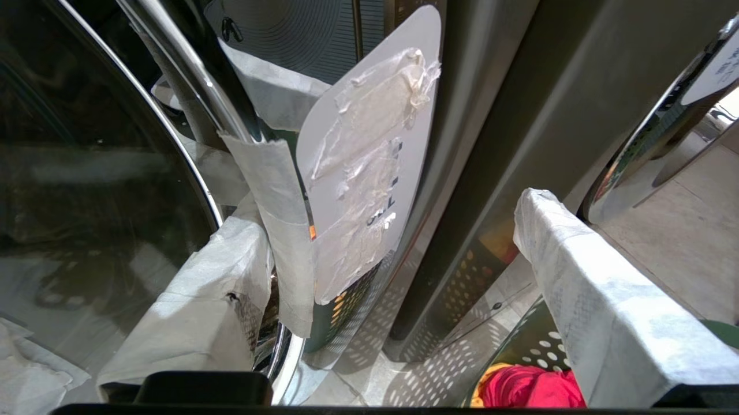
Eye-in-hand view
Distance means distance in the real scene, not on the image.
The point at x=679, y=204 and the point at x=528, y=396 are 78.4 centimetres apart.
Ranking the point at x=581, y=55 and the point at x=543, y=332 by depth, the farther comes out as the point at x=543, y=332.
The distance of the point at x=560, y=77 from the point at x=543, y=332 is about 37.3 centimetres.
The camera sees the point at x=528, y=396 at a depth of 48.8 centimetres.
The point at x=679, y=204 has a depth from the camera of 94.3 centimetres.
